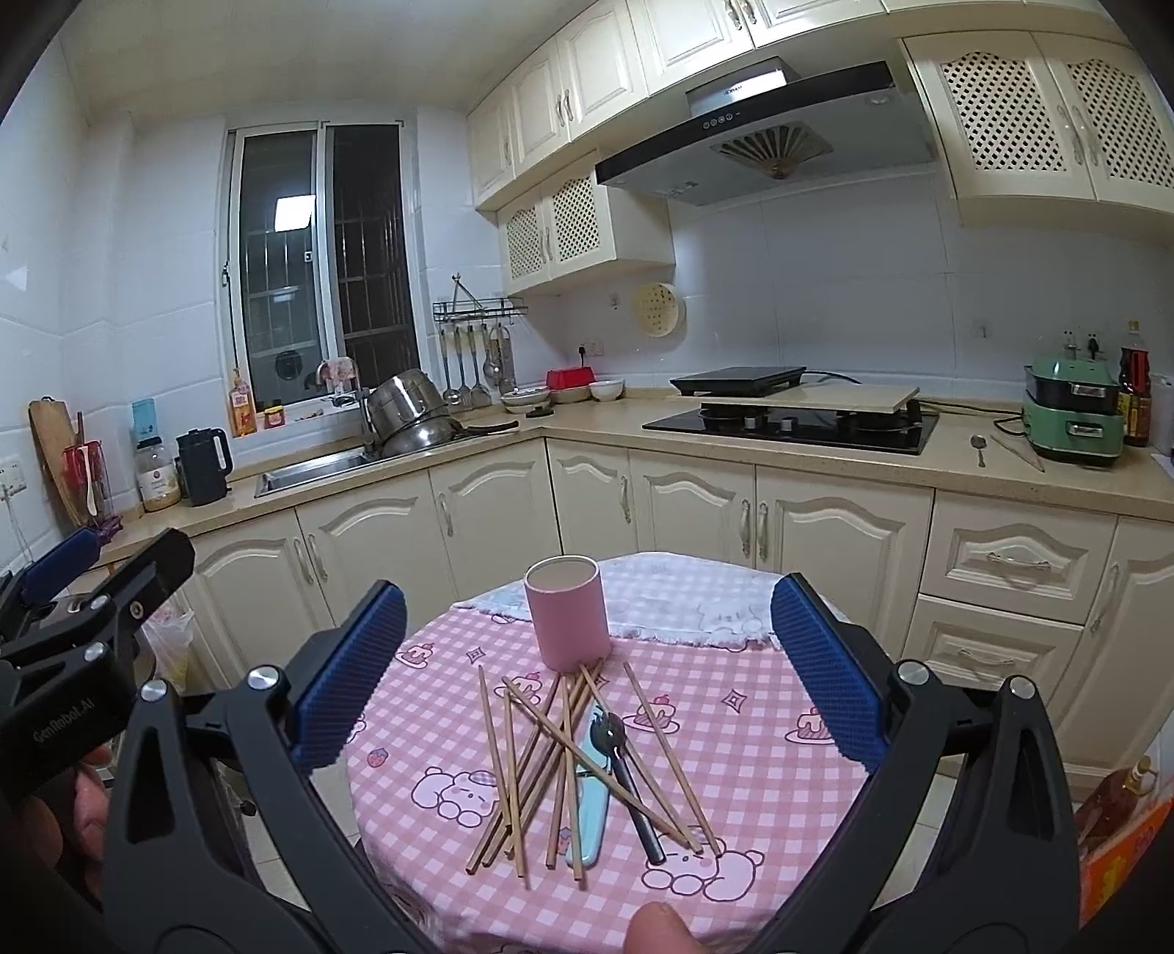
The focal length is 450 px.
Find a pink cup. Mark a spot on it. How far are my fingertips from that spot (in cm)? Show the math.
Where the fingertips would meet: pixel (594, 577), depth: about 12.9 cm
Pink cup: pixel (560, 614), depth: about 43.9 cm
Ahead = object depth - fingertip depth = 43.9 - 12.9 = 31.0 cm
Right of the fingertips: about -3.2 cm
Down from the fingertips: about 12.8 cm
Distance = sqrt(ahead^2 + right^2 + down^2) = sqrt(31.0^2 + (-3.2)^2 + 12.8^2) = 33.7 cm
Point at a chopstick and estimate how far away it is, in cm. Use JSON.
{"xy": [633, 680], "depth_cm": 42.8}
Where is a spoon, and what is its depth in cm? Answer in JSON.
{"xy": [609, 733], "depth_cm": 35.0}
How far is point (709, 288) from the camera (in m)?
1.557
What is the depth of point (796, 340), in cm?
135.6
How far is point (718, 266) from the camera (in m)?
1.504
